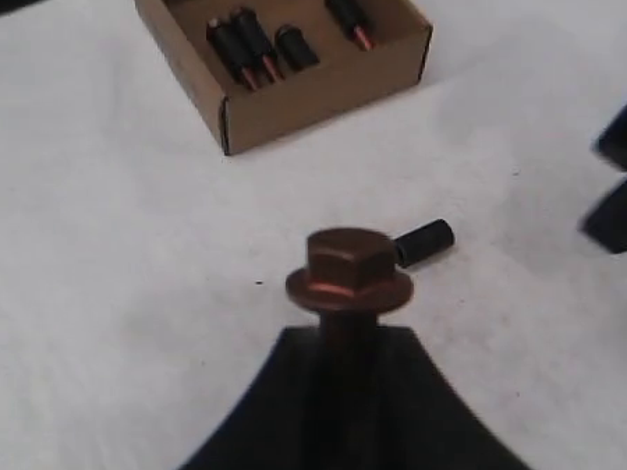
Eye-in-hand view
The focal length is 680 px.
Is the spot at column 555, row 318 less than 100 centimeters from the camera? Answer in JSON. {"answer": true}
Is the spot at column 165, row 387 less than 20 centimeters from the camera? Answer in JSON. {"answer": false}
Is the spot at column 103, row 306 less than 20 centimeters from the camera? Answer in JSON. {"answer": false}
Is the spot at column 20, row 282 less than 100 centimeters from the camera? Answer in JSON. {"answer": true}
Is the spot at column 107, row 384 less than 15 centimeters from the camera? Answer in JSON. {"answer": false}
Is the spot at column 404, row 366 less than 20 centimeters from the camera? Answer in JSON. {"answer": true}
